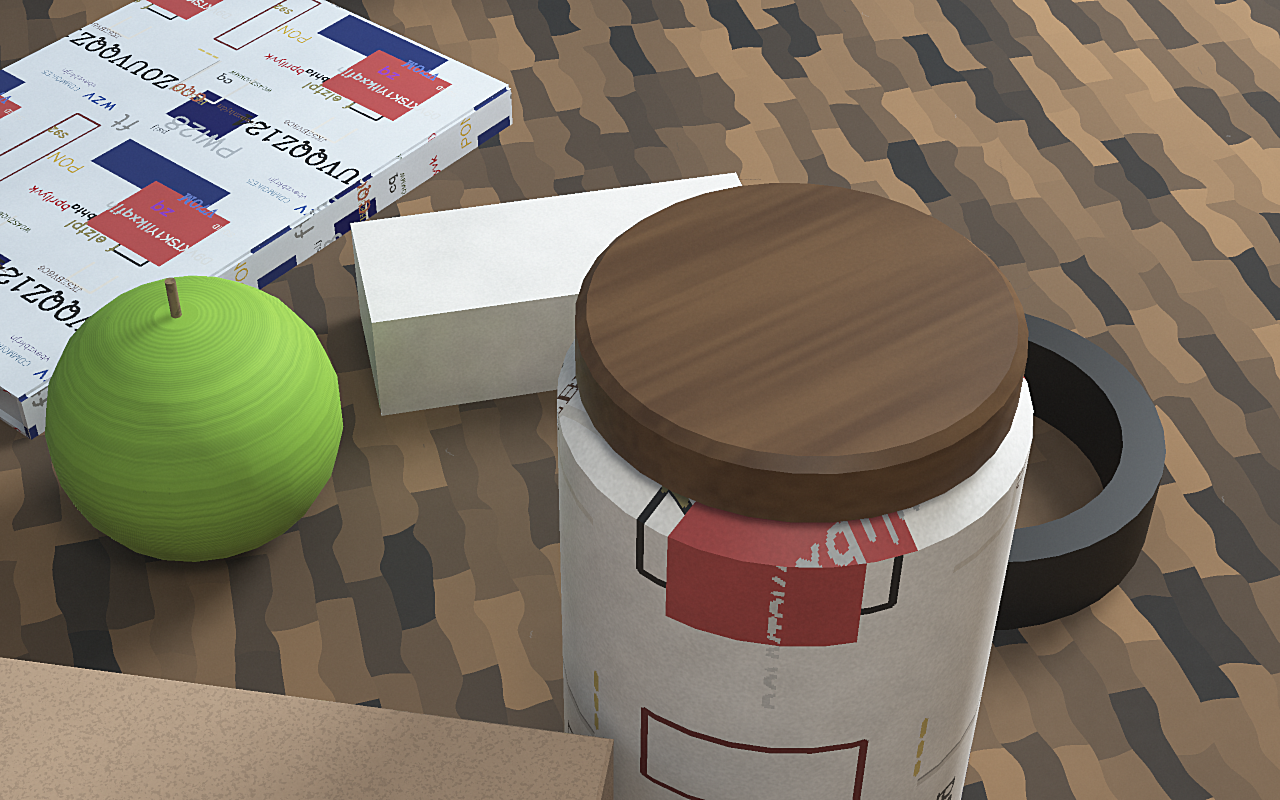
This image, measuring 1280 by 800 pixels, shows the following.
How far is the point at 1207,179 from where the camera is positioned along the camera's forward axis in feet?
2.020

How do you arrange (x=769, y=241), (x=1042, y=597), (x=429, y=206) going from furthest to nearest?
1. (x=429, y=206)
2. (x=1042, y=597)
3. (x=769, y=241)

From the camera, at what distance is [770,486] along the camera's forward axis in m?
0.313

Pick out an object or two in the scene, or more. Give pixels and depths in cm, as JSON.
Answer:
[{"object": "jar", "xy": [788, 496], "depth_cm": 31.4}]

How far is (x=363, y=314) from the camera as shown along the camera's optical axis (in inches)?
21.38

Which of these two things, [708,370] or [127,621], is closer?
[708,370]

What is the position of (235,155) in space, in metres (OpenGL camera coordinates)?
(-0.123, 0.074, -0.595)

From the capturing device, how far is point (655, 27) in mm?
680

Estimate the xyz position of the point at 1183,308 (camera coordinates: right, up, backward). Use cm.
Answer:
(15.8, 2.7, -56.7)

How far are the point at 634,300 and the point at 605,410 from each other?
2.3 centimetres

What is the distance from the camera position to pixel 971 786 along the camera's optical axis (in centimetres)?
43.9

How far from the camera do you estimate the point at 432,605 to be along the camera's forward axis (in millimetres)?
478

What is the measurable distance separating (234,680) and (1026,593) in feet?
0.620

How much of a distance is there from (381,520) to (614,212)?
0.111 metres

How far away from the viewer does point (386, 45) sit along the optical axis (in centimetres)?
64.3

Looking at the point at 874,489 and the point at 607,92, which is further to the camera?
the point at 607,92

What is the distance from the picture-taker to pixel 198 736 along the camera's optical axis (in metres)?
0.368

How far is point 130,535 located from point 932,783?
199mm
